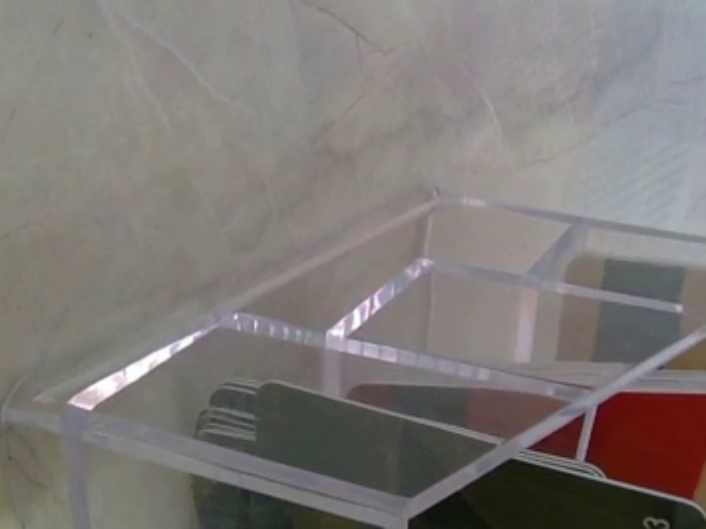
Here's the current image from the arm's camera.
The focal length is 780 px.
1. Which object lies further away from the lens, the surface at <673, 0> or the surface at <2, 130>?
It's the surface at <673, 0>.
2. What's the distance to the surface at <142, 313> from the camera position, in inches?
Close to 4.1 inches.
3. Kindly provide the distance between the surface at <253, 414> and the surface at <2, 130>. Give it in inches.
That's roughly 1.8 inches.
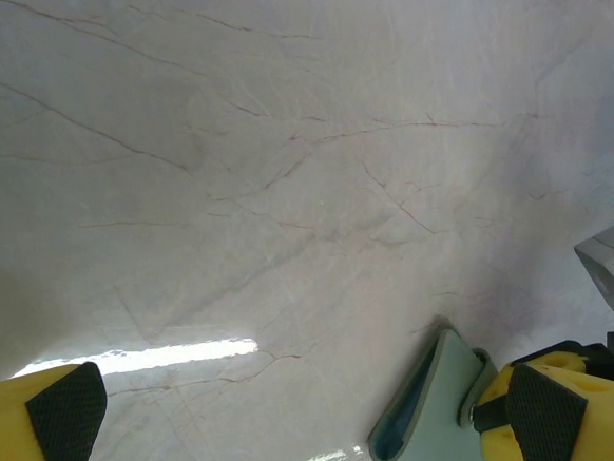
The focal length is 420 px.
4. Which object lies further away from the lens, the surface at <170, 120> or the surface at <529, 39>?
It's the surface at <529, 39>.
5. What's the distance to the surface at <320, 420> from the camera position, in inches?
Close to 6.9 inches.
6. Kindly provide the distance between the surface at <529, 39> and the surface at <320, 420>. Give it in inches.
That's roughly 8.6 inches.
